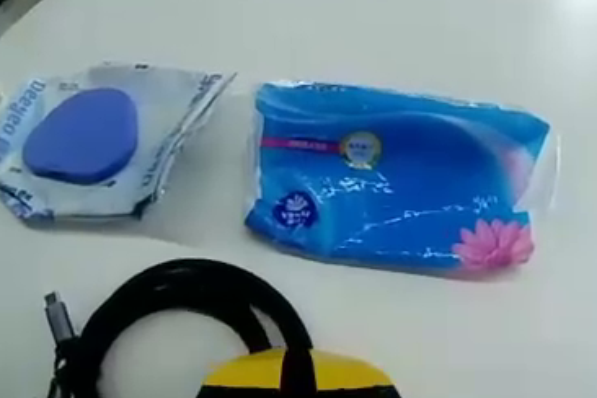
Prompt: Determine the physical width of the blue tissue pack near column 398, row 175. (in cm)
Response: Maybe 7.6 cm.

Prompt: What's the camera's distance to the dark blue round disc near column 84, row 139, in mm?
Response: The camera is 188 mm from the dark blue round disc near column 84, row 139.

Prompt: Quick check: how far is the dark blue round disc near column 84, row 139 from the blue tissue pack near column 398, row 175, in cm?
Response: About 18.8 cm apart.

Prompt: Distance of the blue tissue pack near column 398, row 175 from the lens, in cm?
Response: Roughly 14.8 cm.

